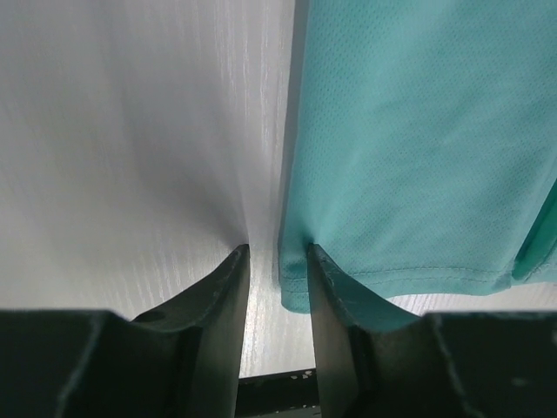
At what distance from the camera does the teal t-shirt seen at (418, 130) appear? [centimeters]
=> 13 centimeters.
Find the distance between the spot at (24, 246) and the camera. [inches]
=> 5 inches.
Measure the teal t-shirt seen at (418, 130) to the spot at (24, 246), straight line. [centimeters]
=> 16 centimeters.
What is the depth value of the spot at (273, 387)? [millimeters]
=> 212 millimeters.
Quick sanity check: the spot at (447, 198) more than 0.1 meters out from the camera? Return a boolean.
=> True
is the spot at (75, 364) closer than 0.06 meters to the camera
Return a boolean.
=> True
